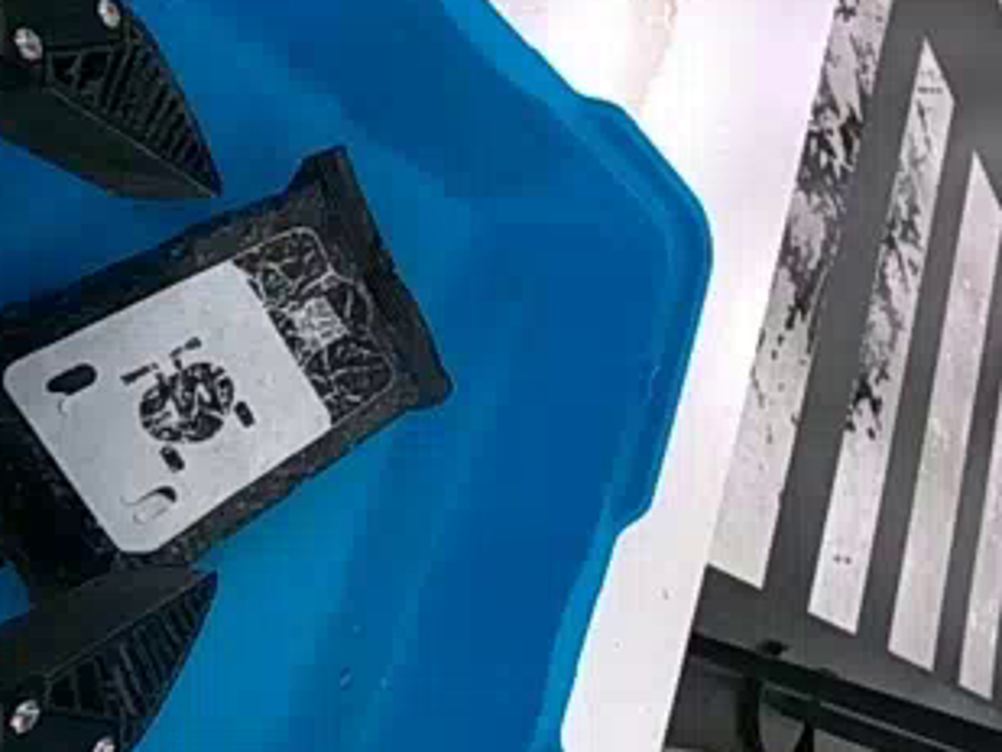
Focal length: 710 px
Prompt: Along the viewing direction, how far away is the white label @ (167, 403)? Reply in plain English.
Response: Roughly 0.181 metres.

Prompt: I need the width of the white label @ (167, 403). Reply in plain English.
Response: Something like 0.063 metres.

